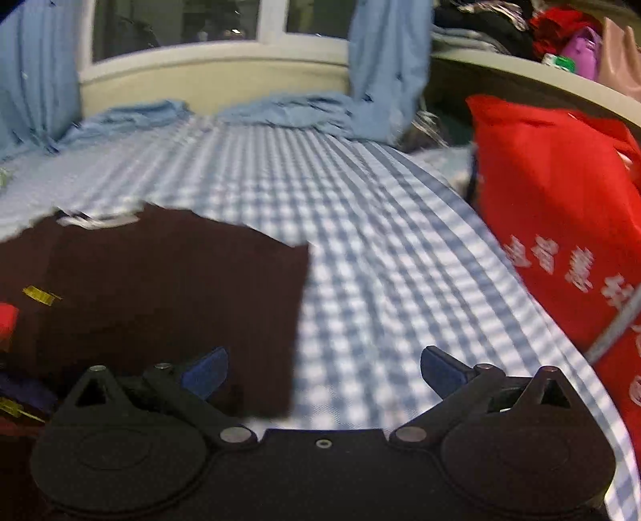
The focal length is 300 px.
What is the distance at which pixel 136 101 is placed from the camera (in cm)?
86.2

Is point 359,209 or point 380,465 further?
point 359,209

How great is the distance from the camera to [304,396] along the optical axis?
23.6 centimetres

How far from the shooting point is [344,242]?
1.348 feet

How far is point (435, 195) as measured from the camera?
0.56 metres

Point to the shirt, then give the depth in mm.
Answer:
[171, 288], 296 mm

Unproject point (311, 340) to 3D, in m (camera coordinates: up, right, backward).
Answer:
(-0.061, -0.013, -0.283)

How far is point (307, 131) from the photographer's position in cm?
85.0

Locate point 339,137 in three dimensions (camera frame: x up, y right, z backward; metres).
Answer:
(0.408, 0.043, -0.815)

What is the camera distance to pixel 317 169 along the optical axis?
1.999 ft

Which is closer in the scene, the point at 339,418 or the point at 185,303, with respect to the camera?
the point at 339,418

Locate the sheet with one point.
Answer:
(381,249)

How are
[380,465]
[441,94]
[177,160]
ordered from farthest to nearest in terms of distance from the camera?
[441,94], [177,160], [380,465]

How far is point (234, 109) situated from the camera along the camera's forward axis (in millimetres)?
977

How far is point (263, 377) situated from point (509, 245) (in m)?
0.39

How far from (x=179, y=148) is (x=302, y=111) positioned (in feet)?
1.50

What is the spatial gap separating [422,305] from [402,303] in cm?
2.6

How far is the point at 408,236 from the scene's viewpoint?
1.464 feet

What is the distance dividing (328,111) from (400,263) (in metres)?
0.76
